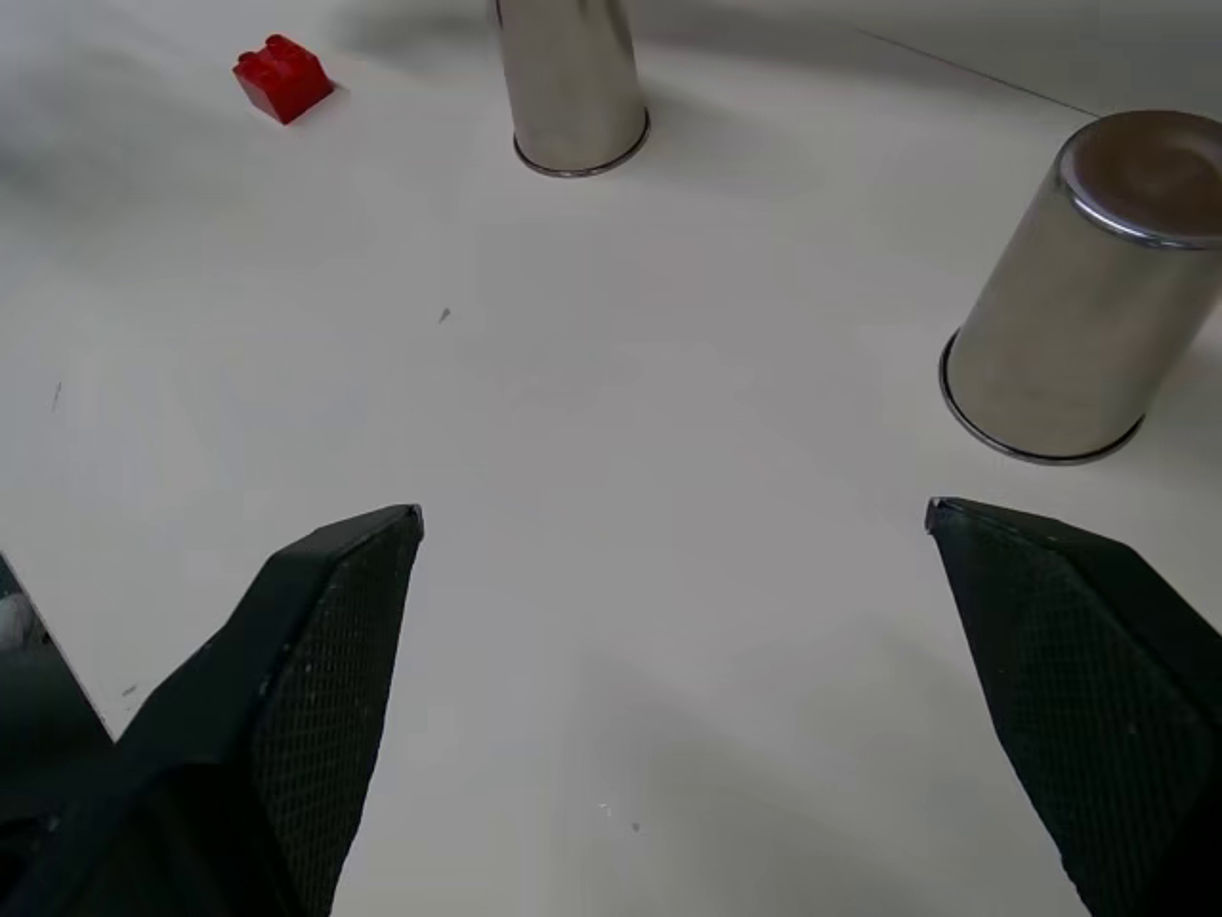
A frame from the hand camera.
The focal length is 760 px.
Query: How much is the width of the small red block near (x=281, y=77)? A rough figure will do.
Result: It measures about 4 centimetres.
